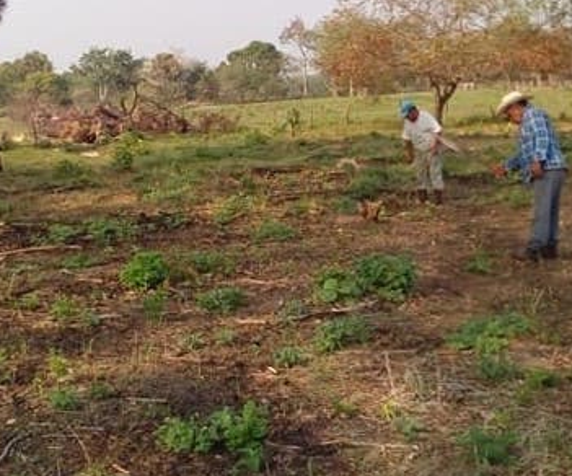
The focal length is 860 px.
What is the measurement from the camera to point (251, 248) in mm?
8833

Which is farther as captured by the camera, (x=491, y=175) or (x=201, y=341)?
(x=491, y=175)

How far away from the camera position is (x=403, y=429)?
4.34 m

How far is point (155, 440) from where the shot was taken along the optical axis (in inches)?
170

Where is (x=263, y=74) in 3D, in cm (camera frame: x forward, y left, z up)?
(6568, 171, 1248)

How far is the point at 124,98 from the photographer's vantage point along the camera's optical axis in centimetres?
2830

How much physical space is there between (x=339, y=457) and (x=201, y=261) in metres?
4.00

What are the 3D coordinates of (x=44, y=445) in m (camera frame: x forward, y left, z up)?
(4.38, 1.21, -1.05)

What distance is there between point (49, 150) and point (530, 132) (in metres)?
17.1

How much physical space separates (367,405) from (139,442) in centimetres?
124

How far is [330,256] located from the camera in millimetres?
8308

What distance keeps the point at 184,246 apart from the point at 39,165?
1031 centimetres

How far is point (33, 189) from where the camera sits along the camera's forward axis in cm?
1405

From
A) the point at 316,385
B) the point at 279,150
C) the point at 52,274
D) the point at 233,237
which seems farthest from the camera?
the point at 279,150

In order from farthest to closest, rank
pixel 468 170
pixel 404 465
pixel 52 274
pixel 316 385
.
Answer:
pixel 468 170
pixel 52 274
pixel 316 385
pixel 404 465

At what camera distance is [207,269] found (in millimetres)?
7866

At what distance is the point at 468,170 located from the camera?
14.5 meters

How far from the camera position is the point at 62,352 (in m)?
5.78

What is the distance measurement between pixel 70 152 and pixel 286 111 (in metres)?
15.3

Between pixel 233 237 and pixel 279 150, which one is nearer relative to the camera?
pixel 233 237

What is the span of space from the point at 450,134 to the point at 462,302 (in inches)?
651

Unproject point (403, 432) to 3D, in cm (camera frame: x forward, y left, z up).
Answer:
(432, -60, -99)

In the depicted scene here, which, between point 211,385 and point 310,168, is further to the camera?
point 310,168
